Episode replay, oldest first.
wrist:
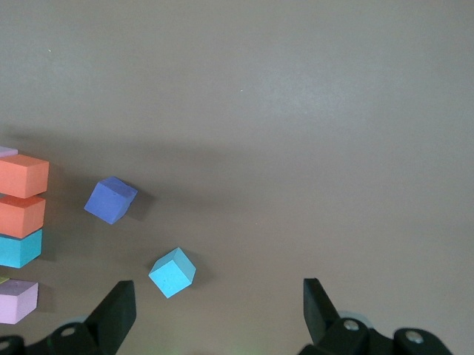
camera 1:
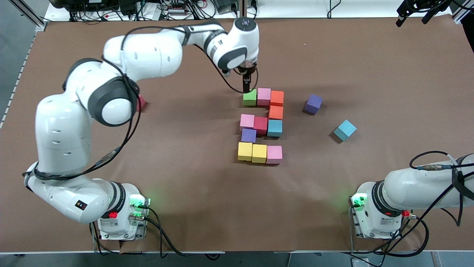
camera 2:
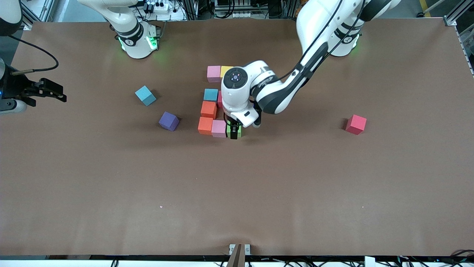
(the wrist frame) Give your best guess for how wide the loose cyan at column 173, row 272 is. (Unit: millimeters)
The physical width of the loose cyan at column 173, row 272 comes out to 80 millimeters.
